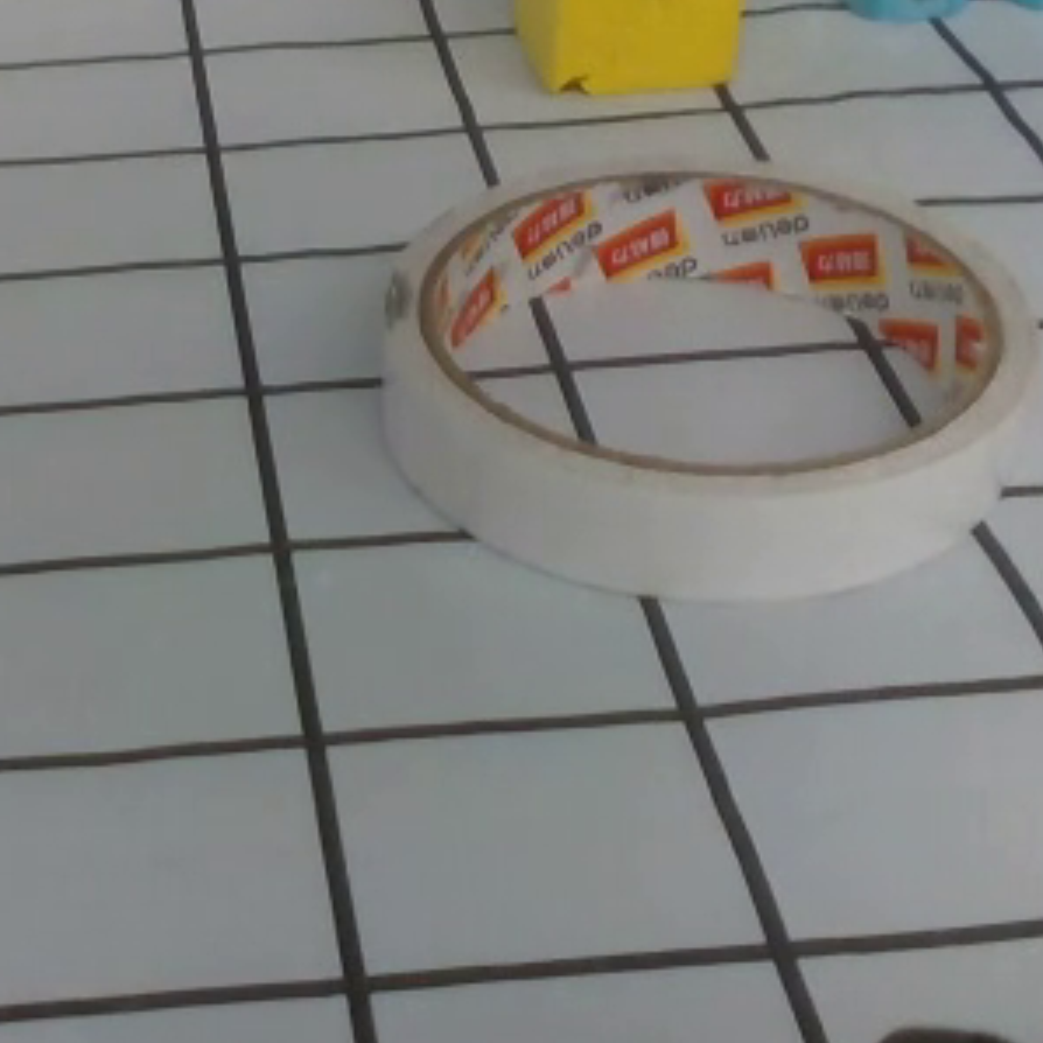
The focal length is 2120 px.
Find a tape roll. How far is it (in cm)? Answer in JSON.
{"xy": [582, 512], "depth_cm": 29.7}
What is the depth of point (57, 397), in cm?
34.7
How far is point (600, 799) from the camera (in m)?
0.27
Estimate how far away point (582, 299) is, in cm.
36.3
